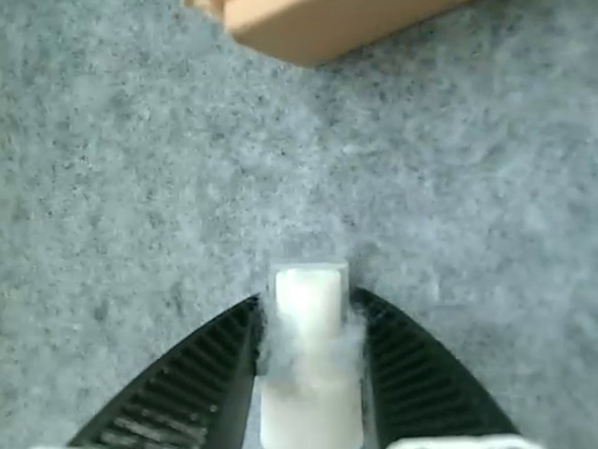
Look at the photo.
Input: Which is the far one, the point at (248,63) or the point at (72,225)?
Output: the point at (72,225)
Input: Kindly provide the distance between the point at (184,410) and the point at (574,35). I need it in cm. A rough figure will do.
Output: 10 cm
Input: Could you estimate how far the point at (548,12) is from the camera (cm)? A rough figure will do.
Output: 10 cm
